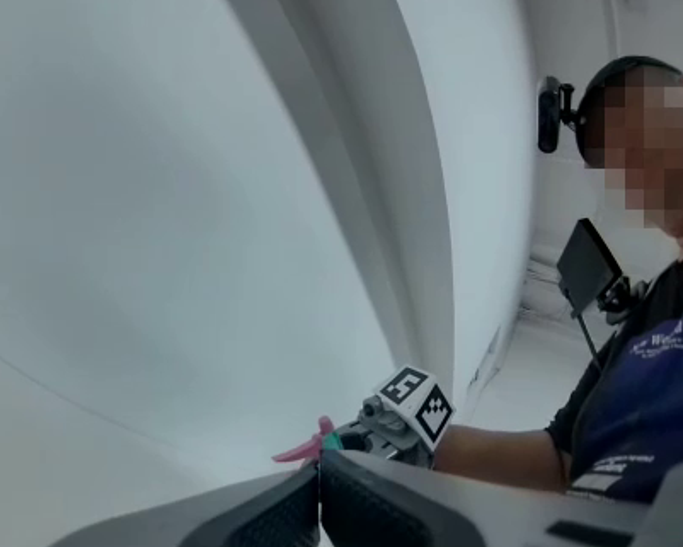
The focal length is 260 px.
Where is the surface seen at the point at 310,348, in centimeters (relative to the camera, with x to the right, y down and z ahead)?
(-6.7, 16.5, 54.7)

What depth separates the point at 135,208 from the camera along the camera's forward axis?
0.266m

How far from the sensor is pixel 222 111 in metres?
0.321

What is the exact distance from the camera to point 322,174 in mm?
475

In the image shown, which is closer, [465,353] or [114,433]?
[114,433]

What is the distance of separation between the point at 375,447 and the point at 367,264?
445 mm

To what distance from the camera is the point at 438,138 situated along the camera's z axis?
0.429 m

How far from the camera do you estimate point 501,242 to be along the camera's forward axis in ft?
3.271

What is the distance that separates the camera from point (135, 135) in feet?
0.814

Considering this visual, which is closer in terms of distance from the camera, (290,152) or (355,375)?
(290,152)

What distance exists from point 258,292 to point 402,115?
0.401m

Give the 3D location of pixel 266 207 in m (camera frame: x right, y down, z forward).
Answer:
(-0.118, -0.109, 0.405)

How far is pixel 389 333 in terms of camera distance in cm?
80.2

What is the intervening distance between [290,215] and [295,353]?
27.9cm

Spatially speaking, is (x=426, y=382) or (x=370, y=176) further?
(x=370, y=176)

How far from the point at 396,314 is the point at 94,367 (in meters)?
0.762

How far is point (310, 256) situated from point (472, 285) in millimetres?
571

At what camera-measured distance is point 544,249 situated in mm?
1908

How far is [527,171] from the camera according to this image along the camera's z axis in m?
1.174

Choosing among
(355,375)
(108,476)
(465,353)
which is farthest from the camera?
(465,353)

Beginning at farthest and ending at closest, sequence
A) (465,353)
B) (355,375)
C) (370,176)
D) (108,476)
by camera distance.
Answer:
(465,353) → (355,375) → (370,176) → (108,476)

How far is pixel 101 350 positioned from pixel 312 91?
0.523 metres

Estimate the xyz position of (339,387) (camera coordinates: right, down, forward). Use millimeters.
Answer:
(-1, 317, 668)
